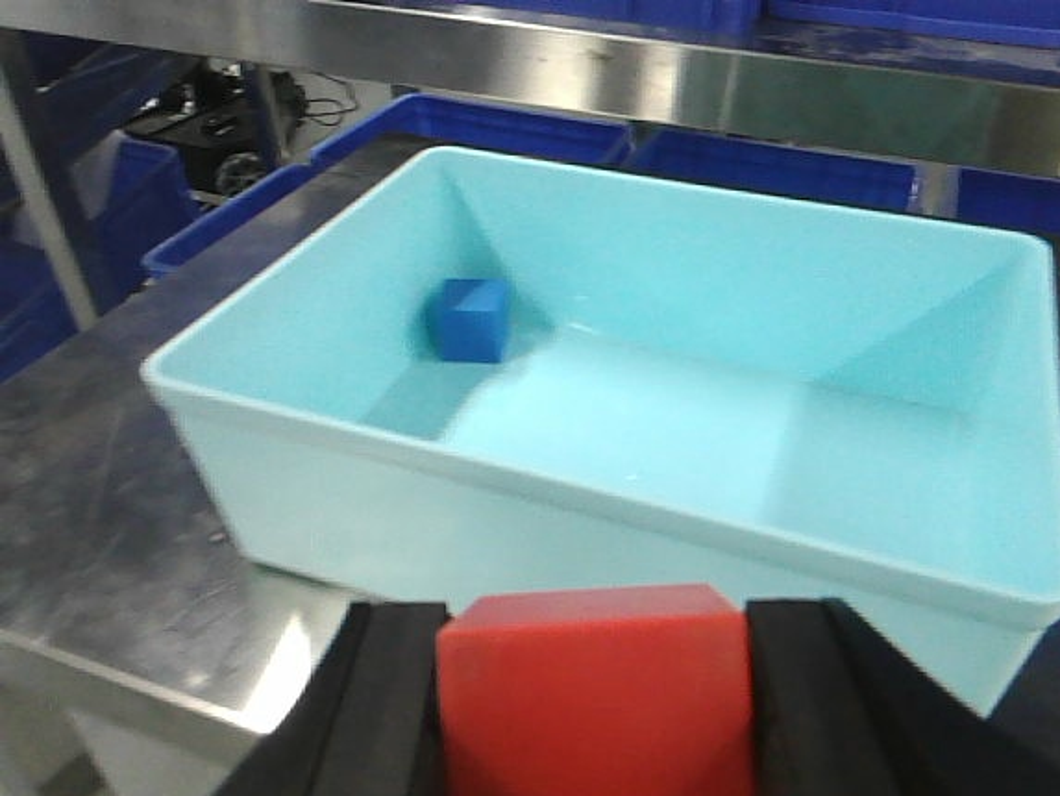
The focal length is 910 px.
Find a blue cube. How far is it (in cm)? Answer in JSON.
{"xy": [470, 306], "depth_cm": 49.0}
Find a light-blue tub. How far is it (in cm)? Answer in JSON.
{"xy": [759, 397], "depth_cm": 48.8}
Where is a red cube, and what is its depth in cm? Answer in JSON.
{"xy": [598, 704], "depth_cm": 9.7}
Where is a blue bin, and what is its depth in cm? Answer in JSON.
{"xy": [763, 174], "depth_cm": 110.6}
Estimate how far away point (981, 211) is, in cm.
116.3
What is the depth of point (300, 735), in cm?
8.5
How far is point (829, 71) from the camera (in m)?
0.63
